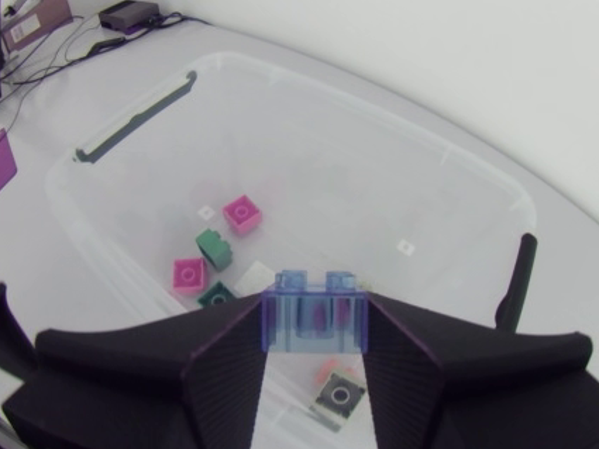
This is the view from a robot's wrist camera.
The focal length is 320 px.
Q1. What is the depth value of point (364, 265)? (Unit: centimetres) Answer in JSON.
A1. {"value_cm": 33.0}

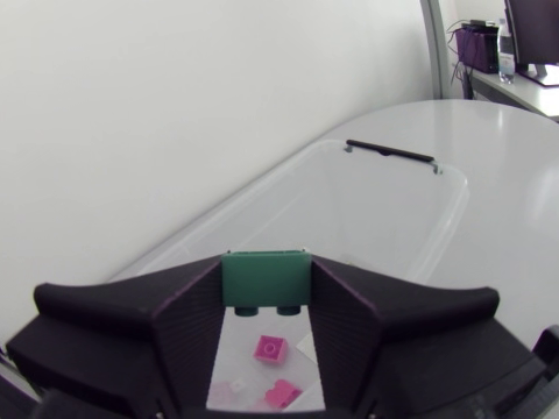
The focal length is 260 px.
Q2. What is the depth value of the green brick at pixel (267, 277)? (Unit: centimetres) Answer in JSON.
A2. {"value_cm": 9.7}

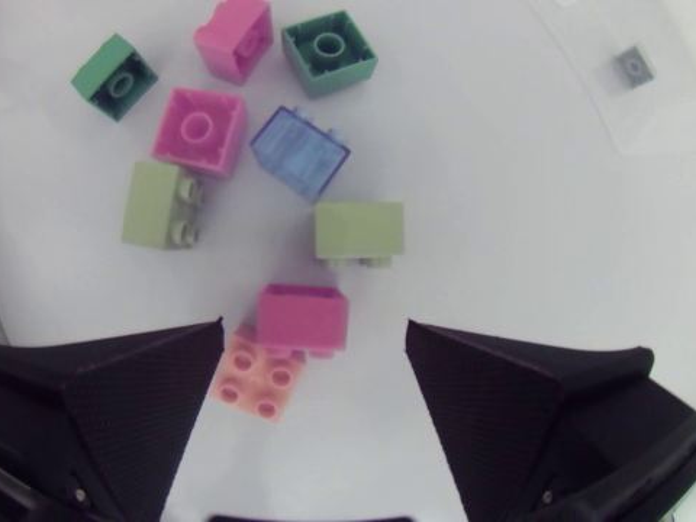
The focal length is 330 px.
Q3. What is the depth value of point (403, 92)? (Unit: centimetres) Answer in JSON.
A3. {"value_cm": 14.5}

